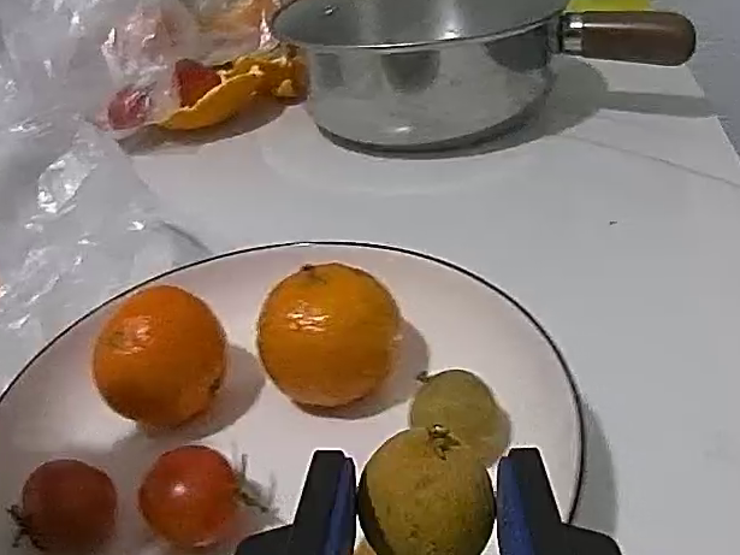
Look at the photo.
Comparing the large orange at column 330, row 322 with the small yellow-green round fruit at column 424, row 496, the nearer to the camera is the small yellow-green round fruit.
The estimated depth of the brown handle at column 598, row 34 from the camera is 36.6 cm.
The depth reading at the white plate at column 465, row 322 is 23.3 cm.
